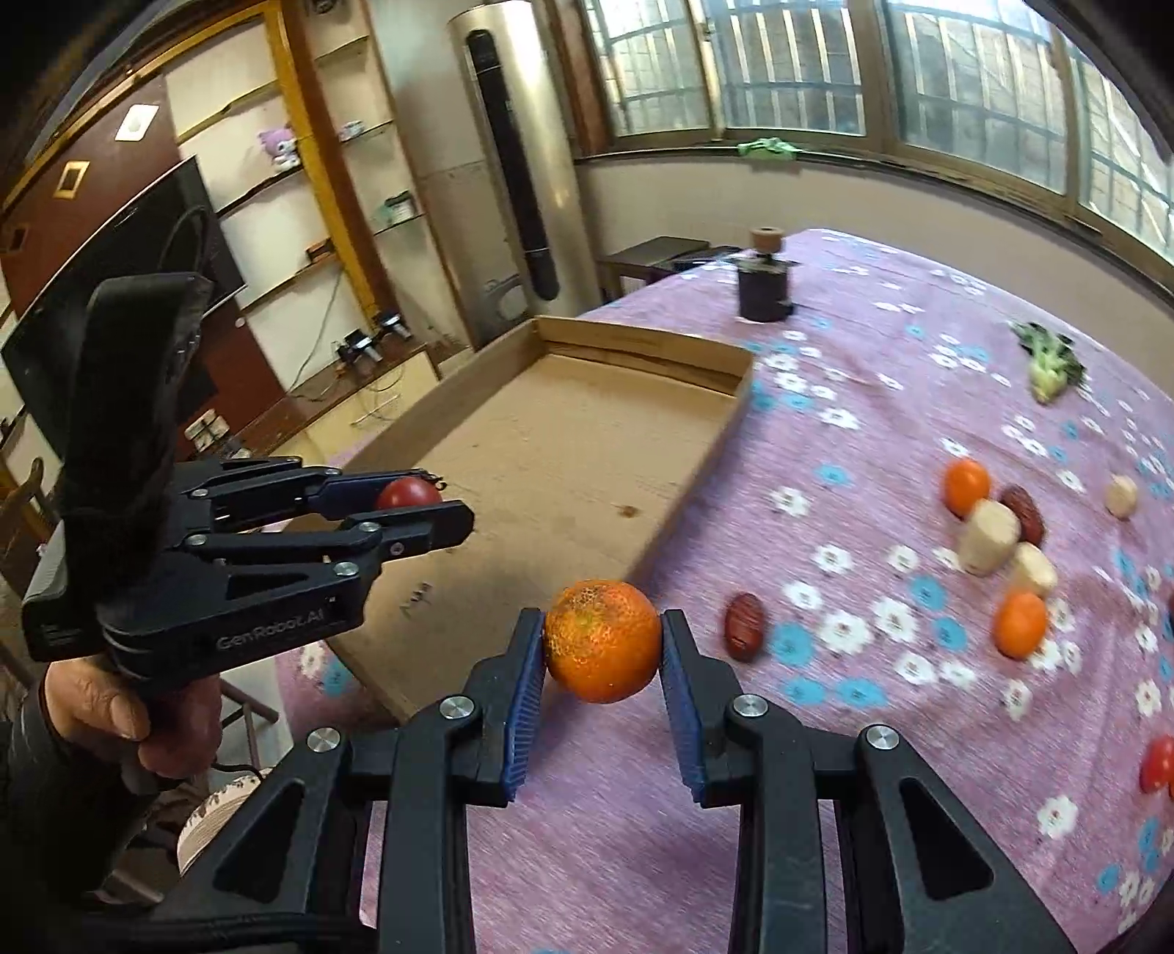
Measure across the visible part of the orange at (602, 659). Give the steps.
Actual size: about 3.1 cm
Opposite edges: (602, 580), (602, 702)
Apparent size = 702 - 580 = 122 px
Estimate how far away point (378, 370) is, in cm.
157.8
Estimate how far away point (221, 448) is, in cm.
144.3
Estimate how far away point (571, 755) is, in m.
0.17
